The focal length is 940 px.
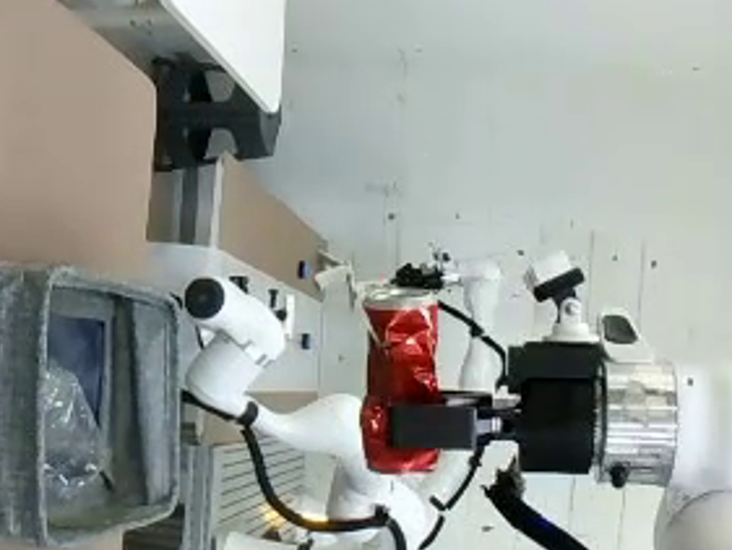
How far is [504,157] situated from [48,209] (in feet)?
10.013

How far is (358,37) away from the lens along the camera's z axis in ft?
11.965

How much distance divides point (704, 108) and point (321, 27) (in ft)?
5.040

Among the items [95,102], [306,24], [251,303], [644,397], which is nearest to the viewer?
[644,397]

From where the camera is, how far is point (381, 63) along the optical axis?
150.10 inches

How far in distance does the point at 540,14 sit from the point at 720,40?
0.666m

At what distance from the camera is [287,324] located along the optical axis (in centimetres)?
160.4

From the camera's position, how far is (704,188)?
359.8 cm

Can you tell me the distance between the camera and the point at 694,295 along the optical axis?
3.571m

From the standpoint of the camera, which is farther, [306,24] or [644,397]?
[306,24]

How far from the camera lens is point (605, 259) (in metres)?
3.633

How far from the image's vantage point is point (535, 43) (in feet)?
11.493

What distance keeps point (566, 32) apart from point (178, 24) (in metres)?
2.433

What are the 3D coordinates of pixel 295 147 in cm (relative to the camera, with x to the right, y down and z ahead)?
(-27.7, -52.5, 385.3)

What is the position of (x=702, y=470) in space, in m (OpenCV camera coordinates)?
(0.226, 0.122, 0.596)

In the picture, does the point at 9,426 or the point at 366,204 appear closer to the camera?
the point at 9,426

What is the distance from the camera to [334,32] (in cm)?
359.6

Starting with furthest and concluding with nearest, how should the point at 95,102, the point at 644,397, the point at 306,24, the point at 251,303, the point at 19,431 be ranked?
the point at 306,24
the point at 251,303
the point at 95,102
the point at 19,431
the point at 644,397

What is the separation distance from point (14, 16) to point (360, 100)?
314.2cm

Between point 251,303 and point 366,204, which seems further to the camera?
point 366,204

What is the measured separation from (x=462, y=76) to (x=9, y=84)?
3.170m

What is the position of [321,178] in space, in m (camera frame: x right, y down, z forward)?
(-0.171, -0.390, 3.810)

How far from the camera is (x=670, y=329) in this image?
3.568m
